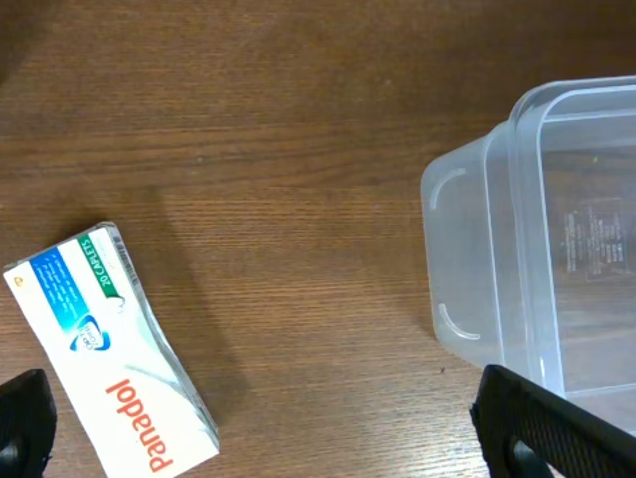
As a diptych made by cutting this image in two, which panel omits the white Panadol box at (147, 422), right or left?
right
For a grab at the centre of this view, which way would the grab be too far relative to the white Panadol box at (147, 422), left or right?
right
